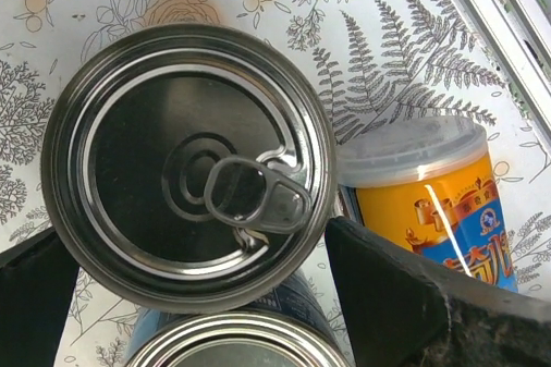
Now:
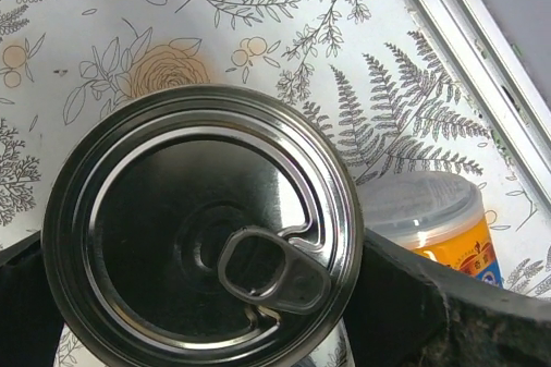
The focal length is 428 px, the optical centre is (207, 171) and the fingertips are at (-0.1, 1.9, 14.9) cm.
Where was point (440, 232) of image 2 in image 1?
[440, 166]
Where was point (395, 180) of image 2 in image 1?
[403, 125]
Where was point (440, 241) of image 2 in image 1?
[439, 174]
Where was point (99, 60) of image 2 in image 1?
[115, 5]
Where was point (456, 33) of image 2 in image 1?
out of view
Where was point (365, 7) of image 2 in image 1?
out of view
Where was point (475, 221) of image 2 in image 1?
[477, 156]
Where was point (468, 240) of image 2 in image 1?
[469, 175]
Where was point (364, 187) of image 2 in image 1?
[371, 133]
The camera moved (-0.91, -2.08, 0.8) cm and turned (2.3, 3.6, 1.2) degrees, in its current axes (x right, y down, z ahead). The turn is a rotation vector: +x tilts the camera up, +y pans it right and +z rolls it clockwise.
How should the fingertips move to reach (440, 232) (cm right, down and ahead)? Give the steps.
Match in image 1: (440, 166)
Lens distortion: small
Corrected for the turn = (440, 166) rotated by (-2.3, -3.6, -1.2) degrees = (406, 179)
Shift in y = 179 - 232 = -53 px
Pixels from centre = 179 - 171 = 8 px
Depth = (focal length * move down - pixels from centre * move ahead) / shift = (428 * (-2.08) - 8 * 0.8) / (-53) = (-890.24 - 6.4) / (-53) = -896.64 / (-53) = 16.9 cm
Right of the camera = (x - centre x) * depth / focal length = (440 - 207) * 16.9 / 428 = 9.2 cm
Down from the camera = (y - centre y) * depth / focal length = (232 - 171) * 16.9 / 428 = 2.4 cm
Offset = (right, down, depth) - fingertips = (9.2, 2.4, 16.9) - (-0.1, 1.9, 14.9) = (9.3, 0.5, 2.0) cm
Between the fingers? no
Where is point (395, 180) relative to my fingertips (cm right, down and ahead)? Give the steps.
Match in image 1: (403, 125)
Lens distortion: small
Corrected for the turn = (403, 125) rotated by (-2.3, -3.6, -1.2) degrees = (370, 140)
Shift in y = 140 - 180 = -40 px
Pixels from centre = 140 - 171 = -31 px
Depth = (focal length * move down - pixels from centre * move ahead) / shift = (428 * (-2.08) - (-31) * 0.8) / (-40) = (-890.24 - (-24.8)) / (-40) = -865.44 / (-40) = 21.6 cm
Right of the camera = (x - centre x) * depth / focal length = (395 - 207) * 21.6 / 428 = 9.5 cm
Down from the camera = (y - centre y) * depth / focal length = (180 - 171) * 21.6 / 428 = 0.5 cm
Offset = (right, down, depth) - fingertips = (9.5, 0.5, 21.6) - (-0.1, 1.9, 14.9) = (9.6, -1.4, 6.7) cm
Between the fingers? no
